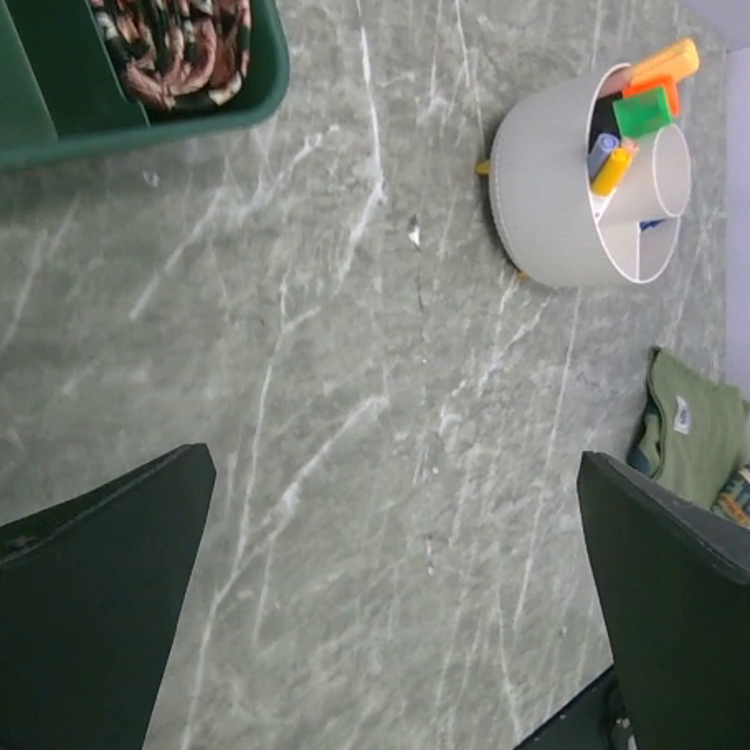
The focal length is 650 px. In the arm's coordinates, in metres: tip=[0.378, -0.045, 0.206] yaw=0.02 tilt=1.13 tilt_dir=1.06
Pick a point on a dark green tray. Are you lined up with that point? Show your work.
Dark green tray: at (9, 85)
Where the gripper would land if lowered vertically: (87, 426)
Error right in the image ≈ -0.035 m
Error up in the image ≈ 0.137 m
Image right, in the arm's axes = (cos(yaw), sin(yaw)) = (cos(0.02), sin(0.02)) = (1.000, 0.020)
Image up, in the arm's axes = (-sin(yaw), cos(yaw)) = (-0.020, 1.000)
Move = error right × image right + error up × image up = -0.035 × (1.000, 0.020) + 0.137 × (-0.020, 1.000) = (-0.038, 0.136) m
New position = tip + move = (0.378, -0.045) + (-0.038, 0.136) = (0.340, 0.091) m
Length of the move = √((-0.038)² + 0.136²) = 0.141 m
Lined up (within 0.02 m)? 0.141 ≥ 0.02, so no
